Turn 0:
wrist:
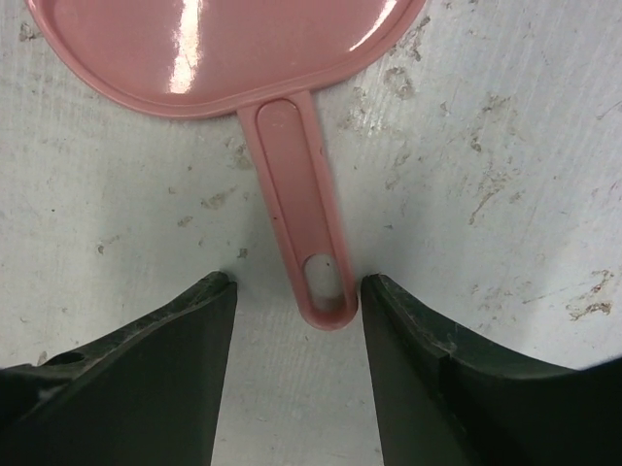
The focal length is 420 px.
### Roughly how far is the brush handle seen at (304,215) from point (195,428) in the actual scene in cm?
about 7.3 centimetres

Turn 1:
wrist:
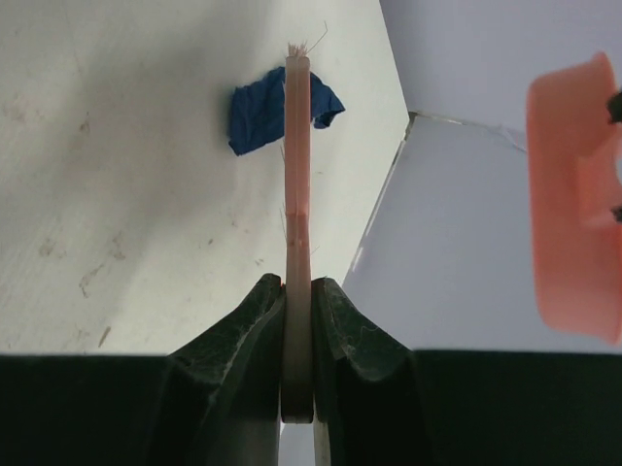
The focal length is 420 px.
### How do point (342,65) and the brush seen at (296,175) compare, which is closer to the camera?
the brush seen at (296,175)

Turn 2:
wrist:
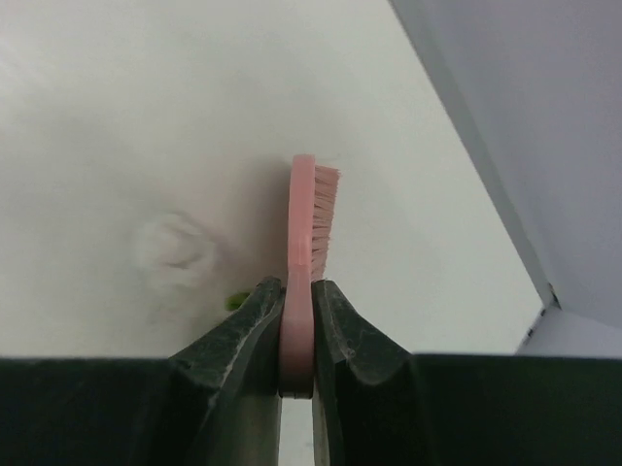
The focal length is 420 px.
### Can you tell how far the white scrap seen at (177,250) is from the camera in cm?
about 22.9 centimetres

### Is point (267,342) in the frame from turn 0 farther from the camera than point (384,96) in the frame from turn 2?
no

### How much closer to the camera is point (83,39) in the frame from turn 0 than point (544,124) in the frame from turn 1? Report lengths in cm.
6.0 centimetres

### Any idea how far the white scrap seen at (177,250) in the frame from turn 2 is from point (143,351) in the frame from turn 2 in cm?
about 5.9 centimetres

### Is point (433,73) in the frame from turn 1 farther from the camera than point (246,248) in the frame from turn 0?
yes

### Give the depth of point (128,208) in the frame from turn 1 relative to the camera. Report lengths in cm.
about 24.0 centimetres

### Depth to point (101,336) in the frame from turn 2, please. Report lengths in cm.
about 21.7 centimetres

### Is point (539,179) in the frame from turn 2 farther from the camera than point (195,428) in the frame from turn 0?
yes

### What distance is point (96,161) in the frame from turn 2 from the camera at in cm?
about 20.0 centimetres

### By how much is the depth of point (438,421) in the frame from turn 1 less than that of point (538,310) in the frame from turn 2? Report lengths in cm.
43.7 centimetres

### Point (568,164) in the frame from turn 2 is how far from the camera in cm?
about 32.1 centimetres

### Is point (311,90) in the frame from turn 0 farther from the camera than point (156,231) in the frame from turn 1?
no

